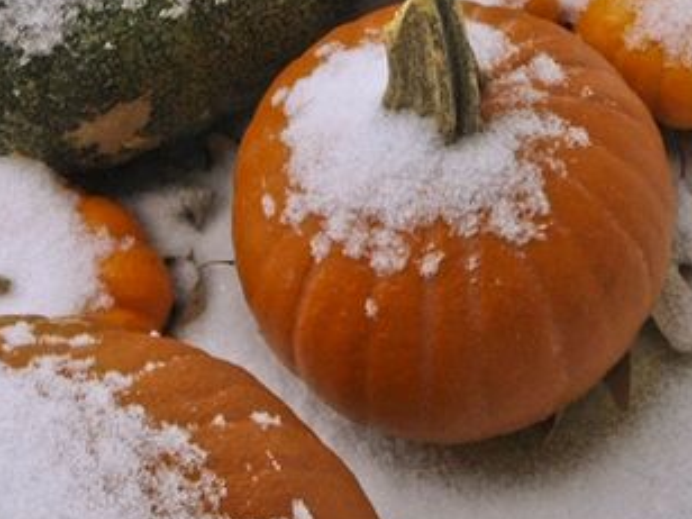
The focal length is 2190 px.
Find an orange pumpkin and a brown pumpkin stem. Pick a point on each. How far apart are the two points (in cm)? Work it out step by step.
Orange pumpkin: at (450, 216), depth ~ 101.1 cm
Brown pumpkin stem: at (434, 59), depth ~ 99.4 cm
Offset in the image plane ~ 7.3 cm
Depth offset = 101.1 - 99.4 = 1.7 cm
Straight-line distance = sqrt(offset in the image plane**2 + depth offset**2) = sqrt(7.3**2 + 1.7**2) = 7.5 cm
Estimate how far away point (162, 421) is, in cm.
93.9
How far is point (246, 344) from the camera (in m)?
1.16
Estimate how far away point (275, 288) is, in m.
1.06
